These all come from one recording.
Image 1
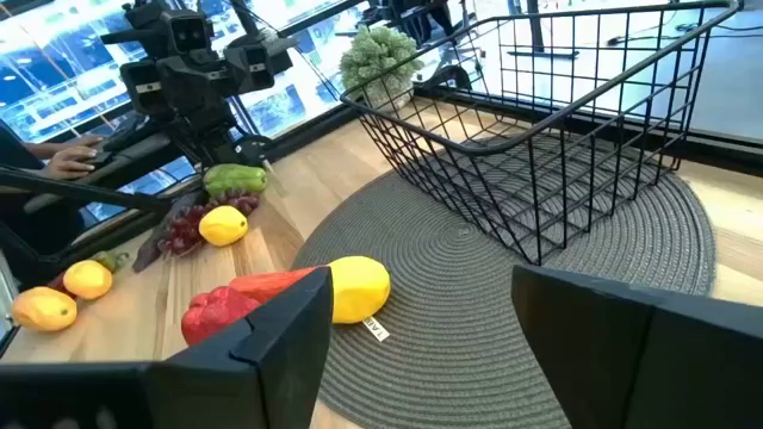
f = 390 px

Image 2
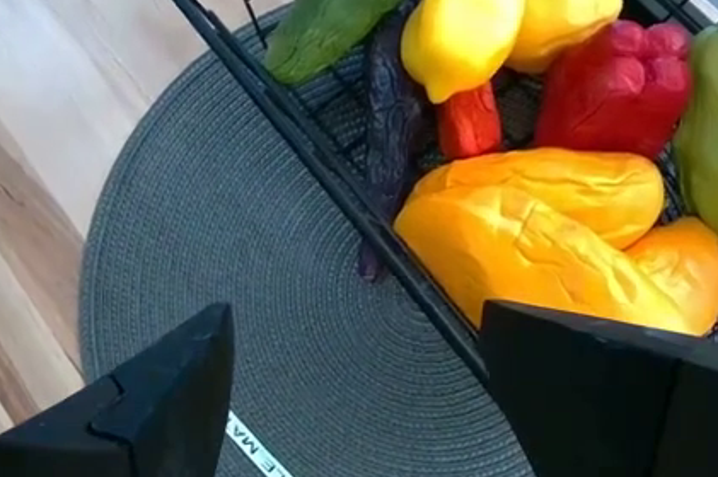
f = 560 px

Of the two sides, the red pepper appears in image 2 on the right.
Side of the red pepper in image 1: left.
